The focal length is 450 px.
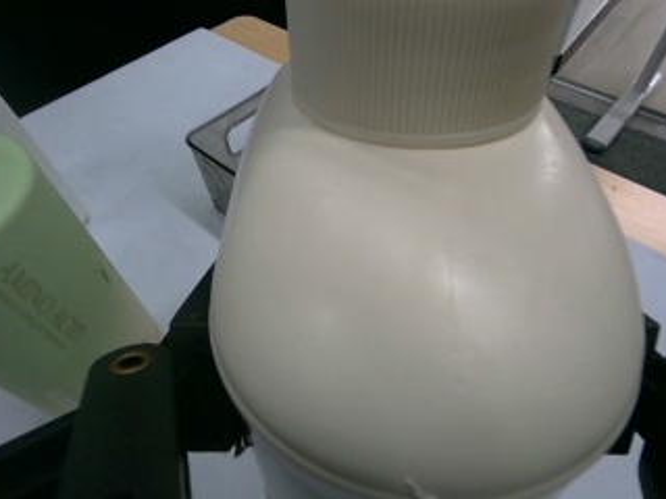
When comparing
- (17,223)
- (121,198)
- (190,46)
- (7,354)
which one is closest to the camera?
(17,223)

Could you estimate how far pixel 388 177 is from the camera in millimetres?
69

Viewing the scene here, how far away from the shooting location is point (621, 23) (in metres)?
1.768

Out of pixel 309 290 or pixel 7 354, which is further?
pixel 7 354

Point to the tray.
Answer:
[225,156]

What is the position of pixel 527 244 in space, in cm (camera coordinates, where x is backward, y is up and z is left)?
(-6.5, 0.1, -2.8)

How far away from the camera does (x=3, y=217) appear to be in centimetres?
16.4

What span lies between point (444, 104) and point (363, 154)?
0.047ft

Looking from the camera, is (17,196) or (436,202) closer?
(436,202)

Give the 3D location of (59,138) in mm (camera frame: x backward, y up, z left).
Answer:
(-476, 115, 283)

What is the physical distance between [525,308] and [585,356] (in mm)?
11

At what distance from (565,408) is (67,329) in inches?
8.31

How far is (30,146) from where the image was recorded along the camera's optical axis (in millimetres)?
334

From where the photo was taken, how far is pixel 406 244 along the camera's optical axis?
6.3 cm

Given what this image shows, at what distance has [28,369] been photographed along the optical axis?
206mm

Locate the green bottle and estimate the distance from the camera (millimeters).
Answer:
(3, 281), 171 millimeters

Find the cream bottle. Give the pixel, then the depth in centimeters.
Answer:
(429, 302), 5.9 centimeters

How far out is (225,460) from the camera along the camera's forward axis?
0.280m

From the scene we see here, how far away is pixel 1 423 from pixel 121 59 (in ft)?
4.777

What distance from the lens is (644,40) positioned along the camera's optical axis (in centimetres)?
169.1
